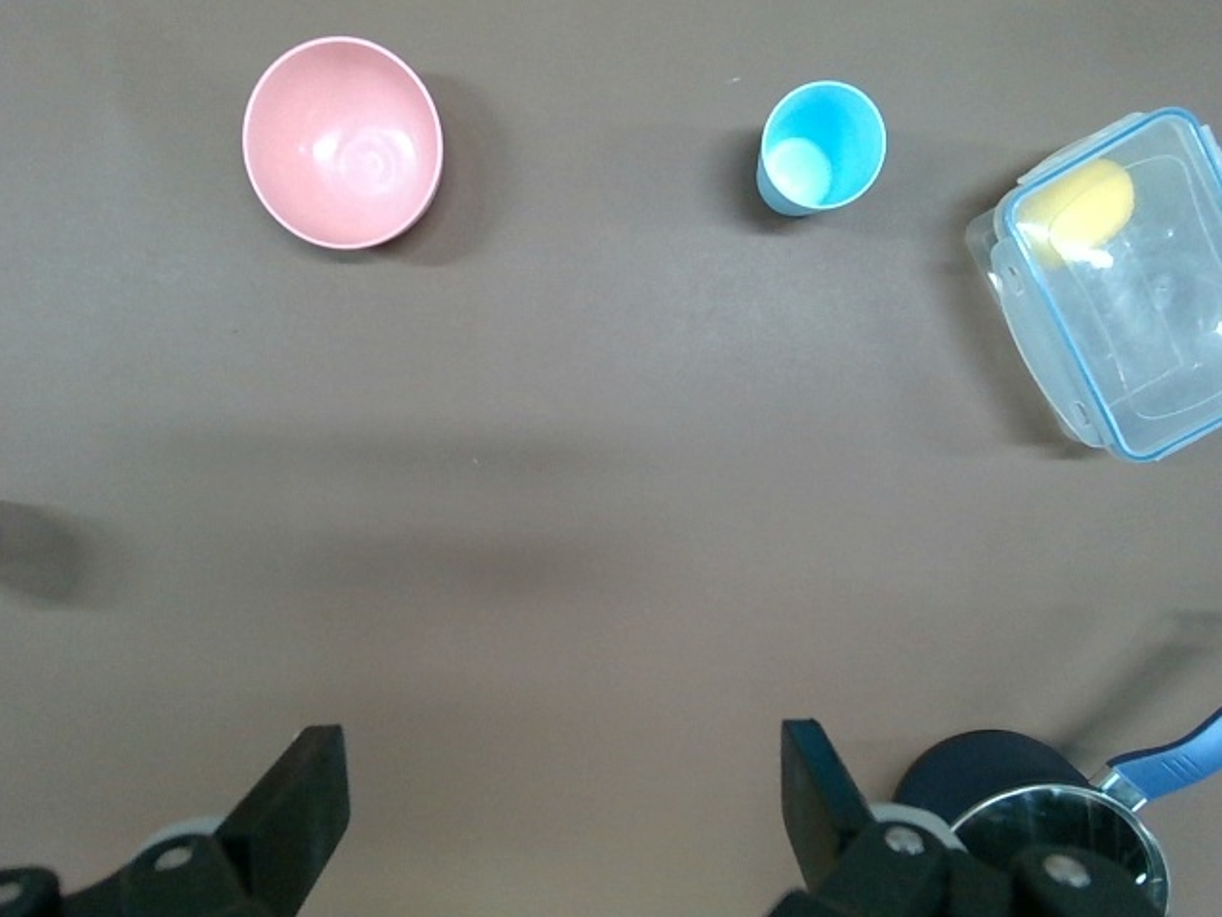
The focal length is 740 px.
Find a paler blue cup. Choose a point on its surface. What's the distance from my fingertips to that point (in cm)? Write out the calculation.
Where the fingertips would meet: at (567, 730), depth ≈ 16.4 cm
Paler blue cup: at (825, 132), depth ≈ 50.0 cm
Ahead = object depth - fingertip depth = 50.0 - 16.4 = 33.6 cm
Right of the fingertips ≈ 15.4 cm
Down from the fingertips ≈ -28.3 cm
Straight-line distance = √(ahead² + right² + down²) = √(33.6² + 15.4² + (-28.3)²) = 46.6 cm
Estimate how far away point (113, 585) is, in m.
0.587
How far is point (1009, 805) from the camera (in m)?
0.501
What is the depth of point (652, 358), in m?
0.552
